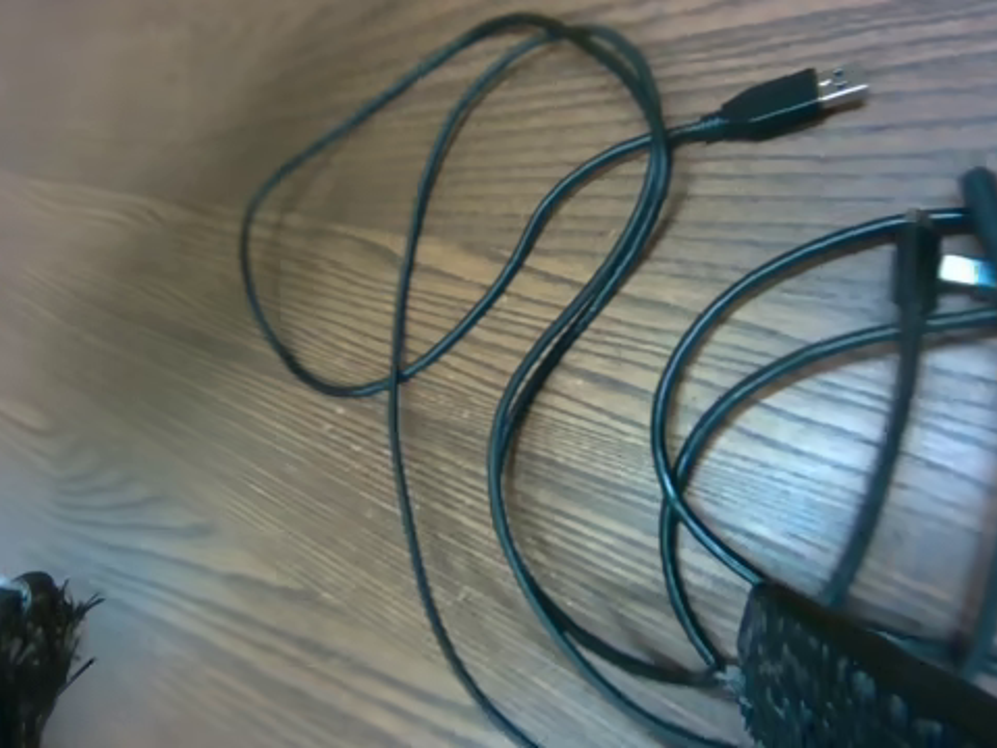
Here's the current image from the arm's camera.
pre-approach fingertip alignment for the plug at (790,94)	right by 11.8 centimetres and up by 6.3 centimetres
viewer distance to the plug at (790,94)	21.3 centimetres
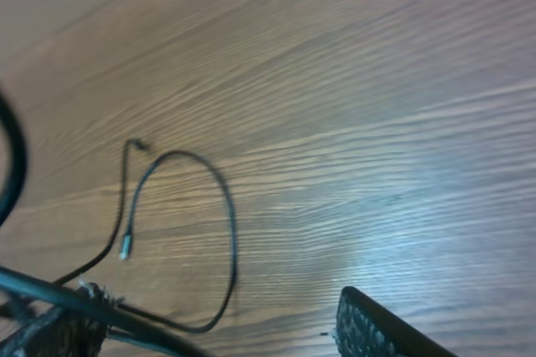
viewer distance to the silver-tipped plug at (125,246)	41.0 centimetres
